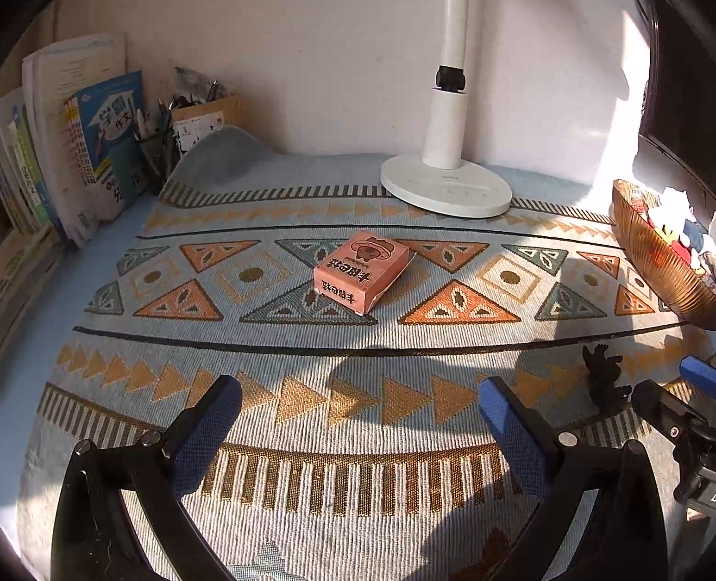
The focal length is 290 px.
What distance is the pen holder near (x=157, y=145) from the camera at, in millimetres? Depth: 296 millimetres.
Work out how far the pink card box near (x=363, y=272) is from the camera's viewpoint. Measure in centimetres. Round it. Estimated at 17 centimetres.
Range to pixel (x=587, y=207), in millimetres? Maybe 317 millimetres.
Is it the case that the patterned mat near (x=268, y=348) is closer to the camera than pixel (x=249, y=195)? Yes.
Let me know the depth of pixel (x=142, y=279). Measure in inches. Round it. Around 8 inches.
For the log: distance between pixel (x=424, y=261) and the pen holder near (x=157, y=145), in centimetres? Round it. Close to 40 centimetres.
